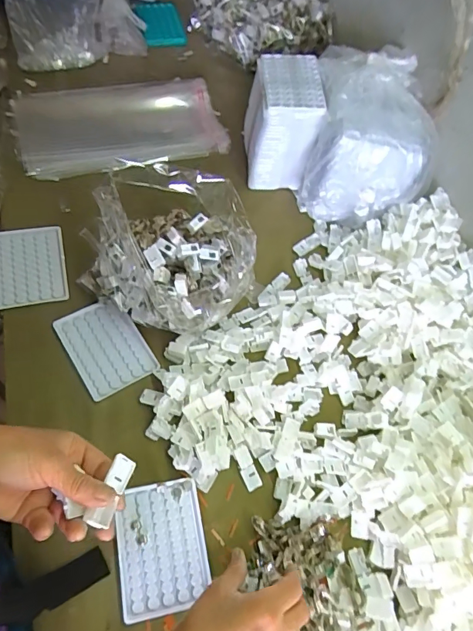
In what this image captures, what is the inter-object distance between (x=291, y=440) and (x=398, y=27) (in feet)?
2.271

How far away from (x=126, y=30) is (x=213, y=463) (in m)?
0.817

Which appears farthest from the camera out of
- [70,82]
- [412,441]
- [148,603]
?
[70,82]

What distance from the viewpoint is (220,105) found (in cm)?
81.7

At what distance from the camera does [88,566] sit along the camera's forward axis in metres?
0.450

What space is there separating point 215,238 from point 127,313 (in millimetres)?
159

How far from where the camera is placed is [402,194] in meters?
0.657

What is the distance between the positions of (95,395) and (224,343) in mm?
179

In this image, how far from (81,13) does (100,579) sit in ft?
2.972

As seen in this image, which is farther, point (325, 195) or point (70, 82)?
point (70, 82)

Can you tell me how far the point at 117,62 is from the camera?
844mm

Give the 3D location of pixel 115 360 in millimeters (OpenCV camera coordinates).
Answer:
(-160, 60, 571)

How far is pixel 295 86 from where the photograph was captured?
0.643 m

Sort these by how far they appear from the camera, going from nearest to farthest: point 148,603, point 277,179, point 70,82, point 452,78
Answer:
point 148,603, point 452,78, point 277,179, point 70,82

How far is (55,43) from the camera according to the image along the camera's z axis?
2.584ft

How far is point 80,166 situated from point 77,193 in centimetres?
6.7

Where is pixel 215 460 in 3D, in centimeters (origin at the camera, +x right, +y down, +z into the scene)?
(-2.4, 16.9, 50.1)

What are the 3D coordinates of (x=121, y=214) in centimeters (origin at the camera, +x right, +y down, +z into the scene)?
(-13.5, -11.8, 51.1)

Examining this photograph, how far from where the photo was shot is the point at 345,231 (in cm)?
72.2

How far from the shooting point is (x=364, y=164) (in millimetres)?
623

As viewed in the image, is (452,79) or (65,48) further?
(65,48)

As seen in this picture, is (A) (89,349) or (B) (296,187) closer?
(A) (89,349)

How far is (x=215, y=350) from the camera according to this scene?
0.576m
